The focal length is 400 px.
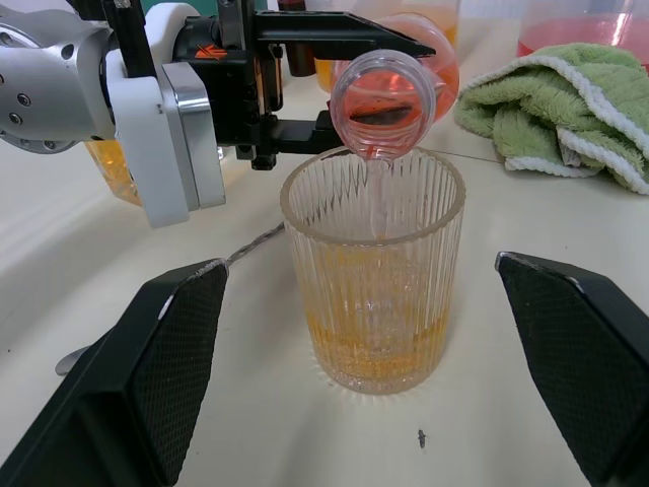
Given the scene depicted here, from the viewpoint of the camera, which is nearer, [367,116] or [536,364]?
[536,364]

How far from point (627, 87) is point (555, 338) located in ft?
0.910

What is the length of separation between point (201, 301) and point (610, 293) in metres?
0.078

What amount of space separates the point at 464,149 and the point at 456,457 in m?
0.250

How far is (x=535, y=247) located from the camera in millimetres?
242

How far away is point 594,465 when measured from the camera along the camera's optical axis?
0.224ft

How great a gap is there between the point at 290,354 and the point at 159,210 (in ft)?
0.362

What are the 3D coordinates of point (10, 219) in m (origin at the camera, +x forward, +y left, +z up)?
(0.331, 0.266, 0.016)

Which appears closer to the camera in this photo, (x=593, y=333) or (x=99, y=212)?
(x=593, y=333)

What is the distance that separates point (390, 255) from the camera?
0.128 meters

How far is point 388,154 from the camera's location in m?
0.163

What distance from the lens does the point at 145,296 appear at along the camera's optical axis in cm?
7.1

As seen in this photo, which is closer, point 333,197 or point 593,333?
point 593,333

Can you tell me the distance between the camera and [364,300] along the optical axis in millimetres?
141

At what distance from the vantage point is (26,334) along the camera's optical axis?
23.3 centimetres

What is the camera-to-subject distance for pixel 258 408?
186 millimetres

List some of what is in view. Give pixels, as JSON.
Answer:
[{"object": "ribbed glass", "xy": [374, 294]}]

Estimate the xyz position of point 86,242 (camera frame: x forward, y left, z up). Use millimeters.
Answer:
(297, 180, -3)
